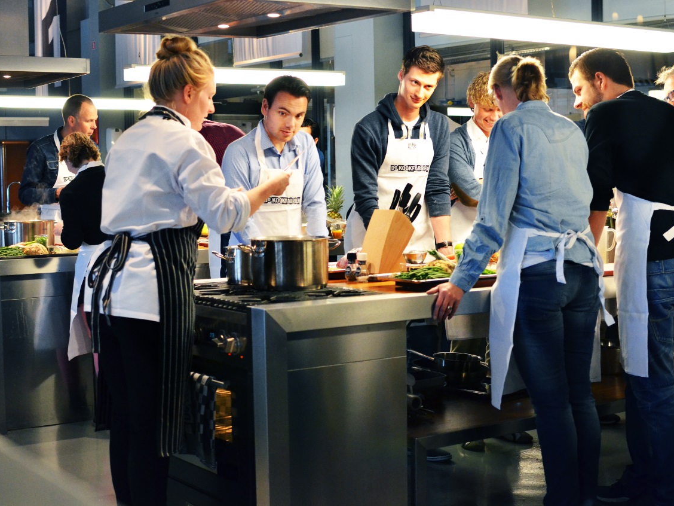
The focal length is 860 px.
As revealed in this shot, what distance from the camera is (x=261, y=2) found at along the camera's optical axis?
318cm

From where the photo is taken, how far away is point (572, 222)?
2.72 m

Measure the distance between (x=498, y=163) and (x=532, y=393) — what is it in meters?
0.75

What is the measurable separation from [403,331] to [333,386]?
0.97ft

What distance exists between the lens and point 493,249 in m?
2.68

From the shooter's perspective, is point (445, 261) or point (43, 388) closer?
point (445, 261)

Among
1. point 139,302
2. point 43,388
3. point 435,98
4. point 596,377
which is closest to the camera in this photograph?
point 139,302

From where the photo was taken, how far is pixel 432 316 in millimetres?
2705

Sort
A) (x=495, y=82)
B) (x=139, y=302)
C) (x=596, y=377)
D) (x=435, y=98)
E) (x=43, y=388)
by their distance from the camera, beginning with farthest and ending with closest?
(x=435, y=98), (x=43, y=388), (x=596, y=377), (x=495, y=82), (x=139, y=302)

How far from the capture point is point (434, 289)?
271cm

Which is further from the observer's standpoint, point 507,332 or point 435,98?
point 435,98

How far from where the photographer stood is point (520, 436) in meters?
4.16

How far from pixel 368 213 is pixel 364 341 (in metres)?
1.22

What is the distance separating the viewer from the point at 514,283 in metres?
2.70

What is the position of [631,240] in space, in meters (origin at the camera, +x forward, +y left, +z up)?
(3.01, -1.04, 0.04)

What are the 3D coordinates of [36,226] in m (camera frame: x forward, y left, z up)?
(4.68, 1.63, 0.14)

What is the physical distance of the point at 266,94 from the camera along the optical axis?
3380 mm

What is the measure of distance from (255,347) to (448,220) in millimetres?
1793

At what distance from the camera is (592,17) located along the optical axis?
7427 mm

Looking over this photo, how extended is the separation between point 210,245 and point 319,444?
157 centimetres

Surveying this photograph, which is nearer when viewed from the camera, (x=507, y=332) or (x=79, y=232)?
(x=507, y=332)

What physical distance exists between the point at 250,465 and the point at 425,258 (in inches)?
47.4

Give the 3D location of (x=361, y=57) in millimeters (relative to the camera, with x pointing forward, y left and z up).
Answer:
(9325, -269, 2117)
